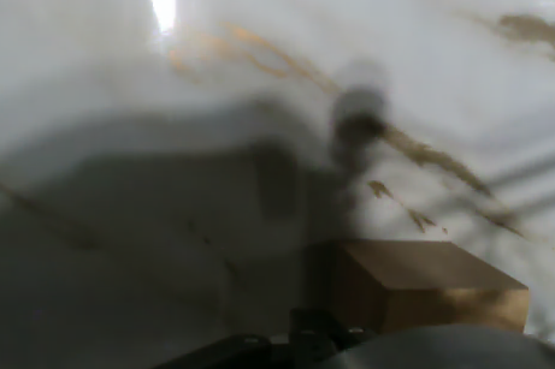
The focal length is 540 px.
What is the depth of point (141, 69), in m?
0.223
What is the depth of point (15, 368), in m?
0.245
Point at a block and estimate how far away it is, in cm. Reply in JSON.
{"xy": [407, 284], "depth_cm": 18.6}
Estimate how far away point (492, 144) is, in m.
0.252
